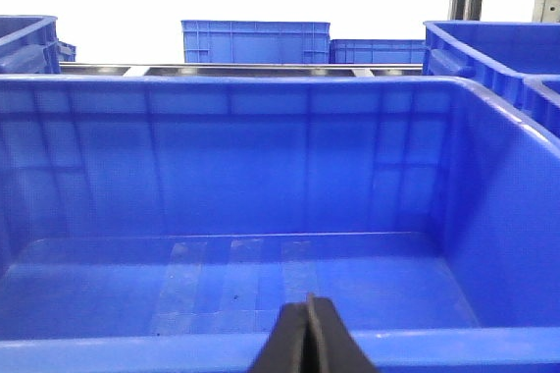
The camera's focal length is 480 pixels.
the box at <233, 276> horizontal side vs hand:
Left
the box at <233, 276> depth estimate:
0.436 m
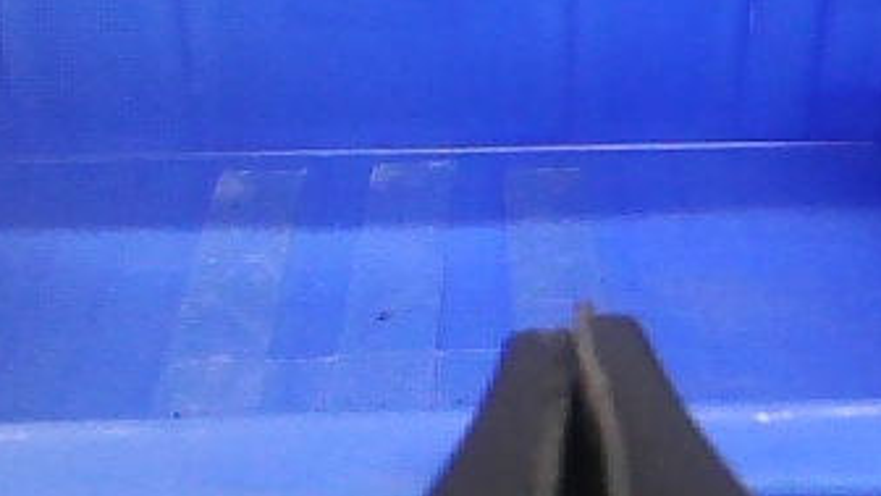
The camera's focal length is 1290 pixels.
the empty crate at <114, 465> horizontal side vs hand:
Left
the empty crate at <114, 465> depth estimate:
0.147 m
